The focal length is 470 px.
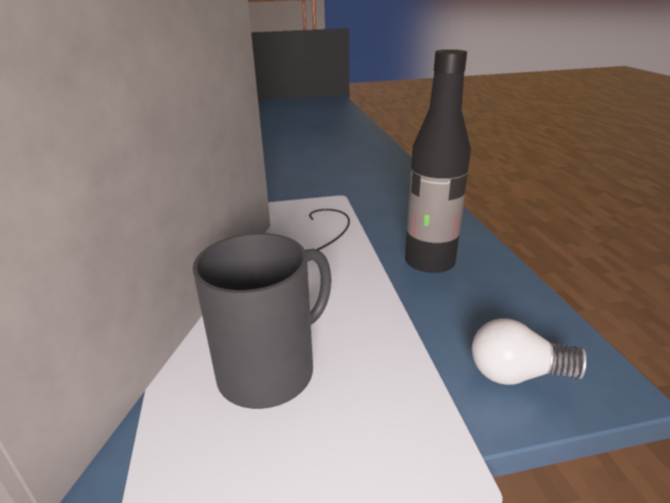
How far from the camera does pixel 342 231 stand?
2.000 feet

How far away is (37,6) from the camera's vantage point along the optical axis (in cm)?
25.1

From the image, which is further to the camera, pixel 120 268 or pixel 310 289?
pixel 310 289

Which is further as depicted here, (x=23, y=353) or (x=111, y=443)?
(x=111, y=443)

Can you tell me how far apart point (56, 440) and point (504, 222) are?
2.05m

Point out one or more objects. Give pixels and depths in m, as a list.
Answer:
- bottle [439, 170]: 0.471 m
- mug [260, 319]: 0.323 m
- bulb [523, 354]: 0.359 m

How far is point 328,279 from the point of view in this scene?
41.1 cm

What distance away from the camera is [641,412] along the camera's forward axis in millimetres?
361

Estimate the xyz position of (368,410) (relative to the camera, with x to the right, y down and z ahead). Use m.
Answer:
(0.027, 0.124, 0.364)

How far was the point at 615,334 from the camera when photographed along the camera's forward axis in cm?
144.5

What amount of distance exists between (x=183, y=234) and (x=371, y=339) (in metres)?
0.20

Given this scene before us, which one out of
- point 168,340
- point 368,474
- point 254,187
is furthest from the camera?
point 254,187

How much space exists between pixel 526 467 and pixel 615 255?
5.864 ft

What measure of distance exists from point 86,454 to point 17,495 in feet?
0.17

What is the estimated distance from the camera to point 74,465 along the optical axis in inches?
12.40

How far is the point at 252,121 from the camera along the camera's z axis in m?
0.54

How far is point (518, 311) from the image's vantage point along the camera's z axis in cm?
47.1

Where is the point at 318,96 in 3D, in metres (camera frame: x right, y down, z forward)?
(-0.046, -0.433, 1.305)
